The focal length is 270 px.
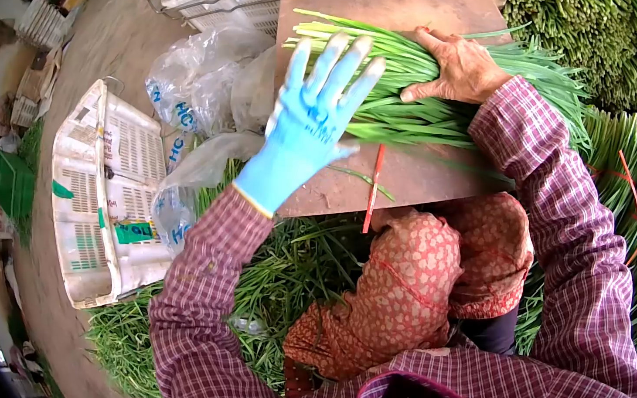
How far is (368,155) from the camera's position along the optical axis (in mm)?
359

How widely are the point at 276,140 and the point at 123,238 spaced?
614mm

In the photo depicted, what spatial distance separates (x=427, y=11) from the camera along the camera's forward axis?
355 millimetres

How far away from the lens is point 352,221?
0.636 meters

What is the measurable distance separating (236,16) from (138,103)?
72.1cm

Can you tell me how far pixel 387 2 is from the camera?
0.371m

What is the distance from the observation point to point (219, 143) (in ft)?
2.022

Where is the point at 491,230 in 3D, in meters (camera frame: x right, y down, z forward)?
(0.242, 0.051, 0.321)

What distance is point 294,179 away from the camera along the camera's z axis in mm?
284

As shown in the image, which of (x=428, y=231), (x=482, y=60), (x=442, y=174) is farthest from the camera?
(x=442, y=174)

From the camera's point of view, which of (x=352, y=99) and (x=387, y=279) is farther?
(x=387, y=279)

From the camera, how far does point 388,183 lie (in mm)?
349

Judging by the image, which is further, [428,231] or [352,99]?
[428,231]

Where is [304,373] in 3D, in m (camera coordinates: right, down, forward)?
(-0.043, 0.363, 0.471)

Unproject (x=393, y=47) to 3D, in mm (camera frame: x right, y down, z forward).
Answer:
(85, -177, 268)

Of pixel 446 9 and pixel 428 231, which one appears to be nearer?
pixel 428 231

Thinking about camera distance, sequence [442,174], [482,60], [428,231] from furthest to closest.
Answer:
1. [442,174]
2. [428,231]
3. [482,60]

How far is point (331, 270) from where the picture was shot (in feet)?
2.011

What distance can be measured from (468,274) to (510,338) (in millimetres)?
175

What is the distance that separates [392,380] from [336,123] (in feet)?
0.930

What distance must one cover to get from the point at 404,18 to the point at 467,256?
40.9 cm

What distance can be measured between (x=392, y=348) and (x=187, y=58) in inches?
32.06

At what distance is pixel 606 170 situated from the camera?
28.1 cm
